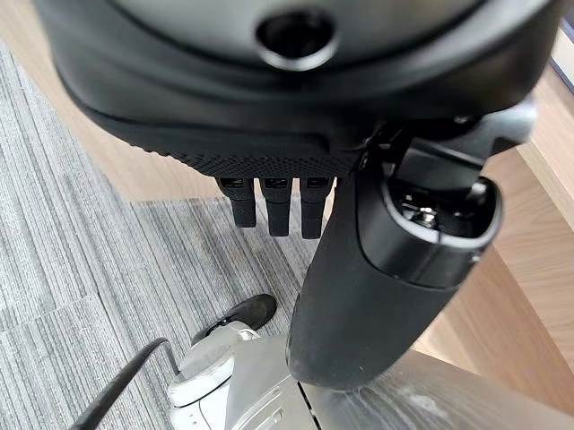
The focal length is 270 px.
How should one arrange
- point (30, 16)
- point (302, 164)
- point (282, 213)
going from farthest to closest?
point (30, 16)
point (282, 213)
point (302, 164)

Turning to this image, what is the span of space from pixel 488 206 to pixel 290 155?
47 millimetres

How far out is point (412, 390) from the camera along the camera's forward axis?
10.4 centimetres

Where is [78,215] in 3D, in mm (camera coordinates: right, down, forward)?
(-460, -16, 559)

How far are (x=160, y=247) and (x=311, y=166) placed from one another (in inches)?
23.02

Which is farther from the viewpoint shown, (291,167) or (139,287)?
(139,287)

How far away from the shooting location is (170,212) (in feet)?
1.987

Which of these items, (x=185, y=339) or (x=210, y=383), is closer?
(x=210, y=383)

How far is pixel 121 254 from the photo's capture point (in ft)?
1.823

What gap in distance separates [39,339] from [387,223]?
2.246 feet

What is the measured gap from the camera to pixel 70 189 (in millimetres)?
572

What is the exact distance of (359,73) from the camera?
0.047 m

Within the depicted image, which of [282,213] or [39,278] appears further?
[39,278]

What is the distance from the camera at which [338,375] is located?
98 millimetres

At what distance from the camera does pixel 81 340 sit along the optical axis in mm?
500

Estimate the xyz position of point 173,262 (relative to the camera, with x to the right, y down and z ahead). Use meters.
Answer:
(-0.270, 0.081, 0.573)

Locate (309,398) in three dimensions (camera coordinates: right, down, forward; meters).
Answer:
(0.004, 0.087, 0.135)

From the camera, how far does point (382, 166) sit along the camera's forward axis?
0.213 ft

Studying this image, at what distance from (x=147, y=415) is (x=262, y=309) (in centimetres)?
27.3

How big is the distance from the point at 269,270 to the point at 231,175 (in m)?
0.542

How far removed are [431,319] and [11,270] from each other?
729 mm

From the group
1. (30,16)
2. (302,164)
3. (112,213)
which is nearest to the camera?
(302,164)

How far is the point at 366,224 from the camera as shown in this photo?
0.065m
